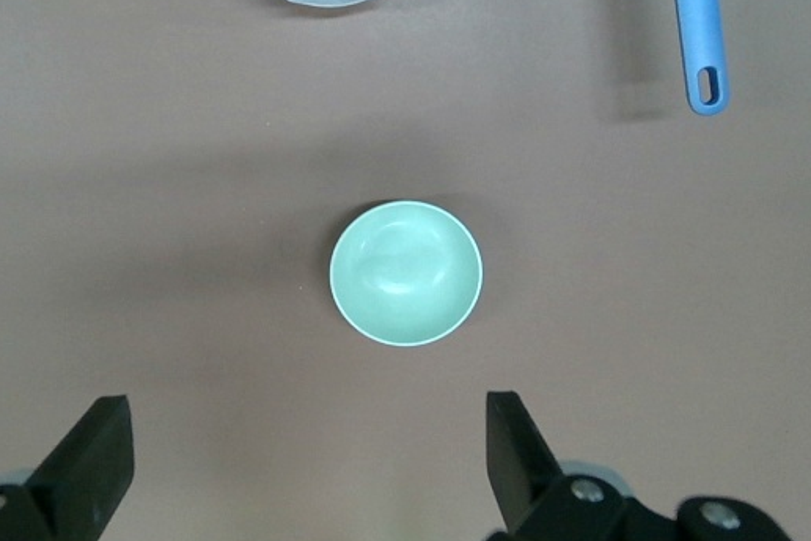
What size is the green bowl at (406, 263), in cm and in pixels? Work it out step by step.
Physical span ≈ 13.8 cm
Opposite edges: (330, 273), (481, 273)
Apparent span = 481 − 330 = 151 px
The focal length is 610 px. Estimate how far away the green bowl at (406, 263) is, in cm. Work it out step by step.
Depth = focal length × physical span / apparent span = 610 × 13.8 / 151 = 55.7 cm
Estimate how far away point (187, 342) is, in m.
0.614
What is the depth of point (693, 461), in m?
0.626
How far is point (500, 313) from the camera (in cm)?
60.3
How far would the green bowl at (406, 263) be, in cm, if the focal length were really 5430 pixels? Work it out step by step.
Depth = focal length × physical span / apparent span = 5430 × 13.8 / 151 = 496.3 cm
